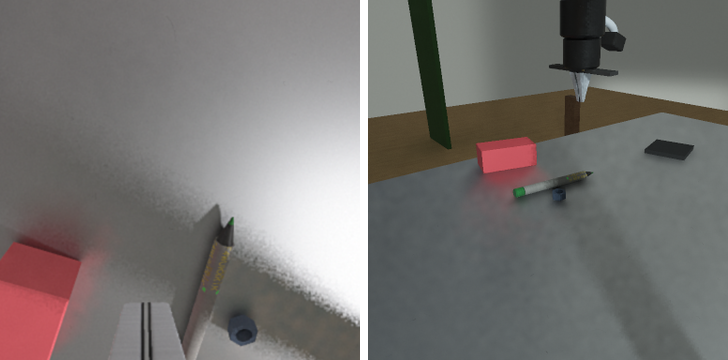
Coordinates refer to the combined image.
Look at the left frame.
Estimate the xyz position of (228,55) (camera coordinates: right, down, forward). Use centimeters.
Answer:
(2.6, -7.0, 18.6)

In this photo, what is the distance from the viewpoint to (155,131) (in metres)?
0.196

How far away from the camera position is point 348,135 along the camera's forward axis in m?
0.209

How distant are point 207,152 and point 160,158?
0.030 meters

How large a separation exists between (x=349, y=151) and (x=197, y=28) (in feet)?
0.398

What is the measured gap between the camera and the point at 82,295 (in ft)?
0.766

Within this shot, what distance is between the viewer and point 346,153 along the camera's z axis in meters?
0.213

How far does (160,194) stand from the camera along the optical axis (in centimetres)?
21.1

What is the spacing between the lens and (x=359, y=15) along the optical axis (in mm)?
186

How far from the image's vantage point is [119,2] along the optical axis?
0.170m

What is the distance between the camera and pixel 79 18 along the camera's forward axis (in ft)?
0.560

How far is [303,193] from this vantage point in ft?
0.724

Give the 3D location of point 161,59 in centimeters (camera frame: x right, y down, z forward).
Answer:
(-1.1, -6.8, 18.3)

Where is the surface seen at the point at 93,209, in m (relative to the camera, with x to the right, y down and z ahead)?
(-0.059, 0.020, 0.210)
